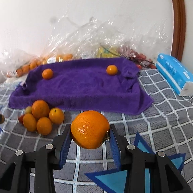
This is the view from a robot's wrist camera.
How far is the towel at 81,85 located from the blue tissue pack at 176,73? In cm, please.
About 27.6 centimeters.
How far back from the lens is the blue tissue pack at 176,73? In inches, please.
About 8.9 inches.
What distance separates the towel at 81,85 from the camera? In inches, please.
Close to 11.4 inches.
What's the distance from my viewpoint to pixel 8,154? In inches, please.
Maybe 5.0 inches.
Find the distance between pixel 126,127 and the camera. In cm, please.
Around 17.4 centimeters.
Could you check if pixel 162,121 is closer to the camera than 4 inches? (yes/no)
No
